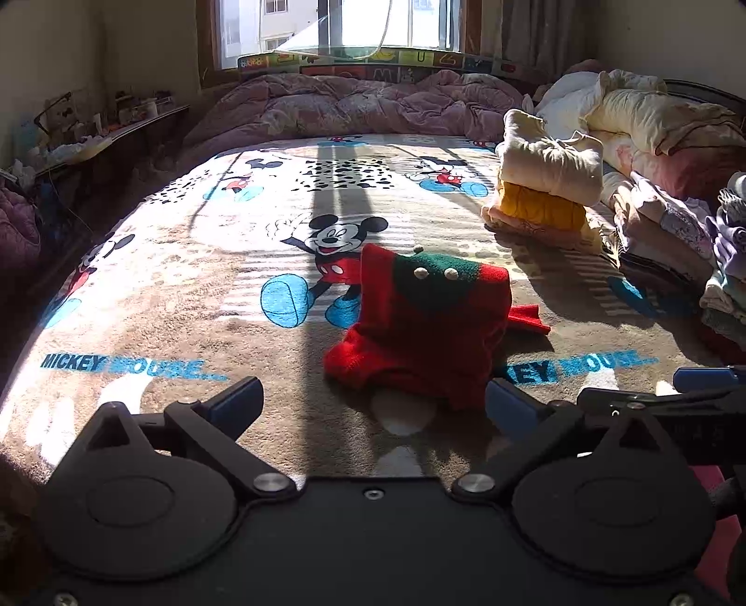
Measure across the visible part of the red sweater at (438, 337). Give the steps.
Physical span: about 15.5 cm
Edges: (426, 395), (455, 257)
Span in pixels = sqrt((455 - 426)^2 + (395 - 257)^2) = 141 px
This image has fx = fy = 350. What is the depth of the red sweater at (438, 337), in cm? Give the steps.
Distance = focal length * physical span / span in pixels = 350 * 15.5 / 141 = 38.5 cm
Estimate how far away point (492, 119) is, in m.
1.36
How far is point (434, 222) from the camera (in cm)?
70.6
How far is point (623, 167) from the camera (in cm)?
77.4
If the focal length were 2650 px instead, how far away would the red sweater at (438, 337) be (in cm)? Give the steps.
Distance = focal length * physical span / span in pixels = 2650 * 15.5 / 141 = 291.3 cm
